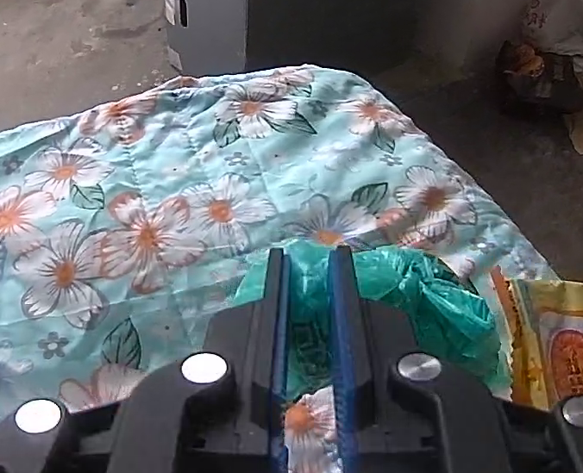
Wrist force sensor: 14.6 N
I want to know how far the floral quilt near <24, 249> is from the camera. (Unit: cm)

32.5 cm

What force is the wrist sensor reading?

The wrist force sensor reads 14.6 N.

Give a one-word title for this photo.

Gripper

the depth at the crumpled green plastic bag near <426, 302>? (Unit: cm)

12.3 cm

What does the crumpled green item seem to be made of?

Thin, shiny plastic

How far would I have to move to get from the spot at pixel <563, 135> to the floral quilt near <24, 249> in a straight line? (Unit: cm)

133.3 cm

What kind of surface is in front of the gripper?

A cloth with a flower print

